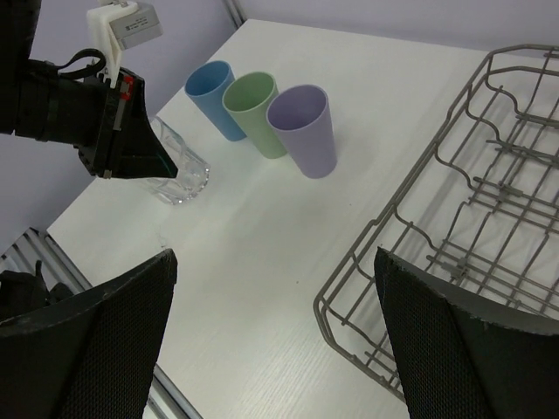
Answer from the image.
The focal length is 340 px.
Taking the camera as the origin, where is the upended lilac cup? Express it as x, y, z in mm along x right, y down, z forward. -> (31, -142, 513)
